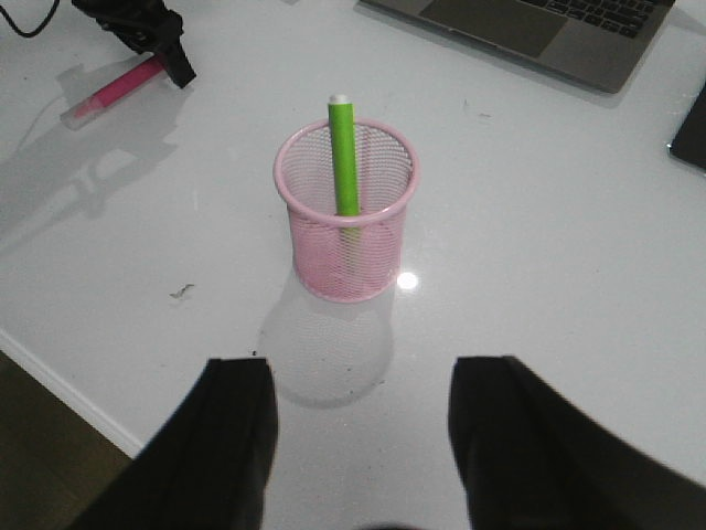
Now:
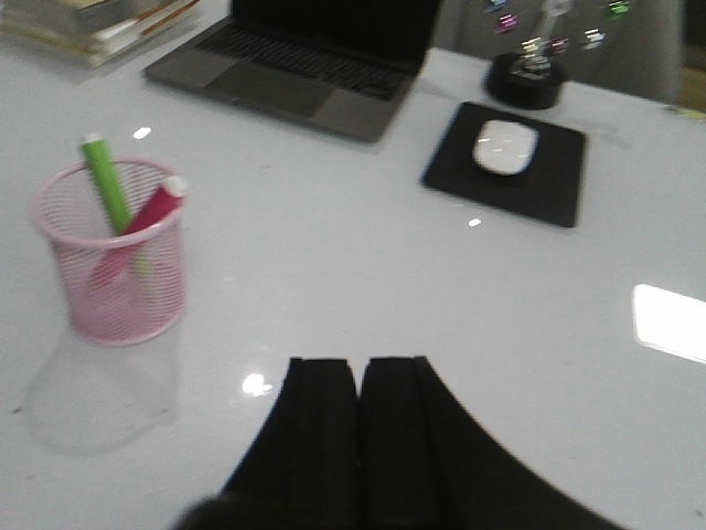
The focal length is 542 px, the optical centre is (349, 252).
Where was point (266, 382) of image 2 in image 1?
hidden
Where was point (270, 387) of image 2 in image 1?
hidden
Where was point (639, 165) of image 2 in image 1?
out of view
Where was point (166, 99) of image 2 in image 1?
[379, 27]
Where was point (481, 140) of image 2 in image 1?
out of view
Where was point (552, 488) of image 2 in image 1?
on the gripper
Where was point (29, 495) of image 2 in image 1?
hidden
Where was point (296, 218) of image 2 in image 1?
[514, 181]
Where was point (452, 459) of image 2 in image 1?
on the gripper
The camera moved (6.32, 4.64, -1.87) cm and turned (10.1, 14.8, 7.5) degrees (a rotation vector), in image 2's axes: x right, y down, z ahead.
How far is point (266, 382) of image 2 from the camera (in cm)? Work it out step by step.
Same point in image 1: hidden, so can't triangulate
Depth ≈ 37.6 cm
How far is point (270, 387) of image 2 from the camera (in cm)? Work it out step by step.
Same point in image 1: hidden, so can't triangulate
Depth ≈ 37.5 cm
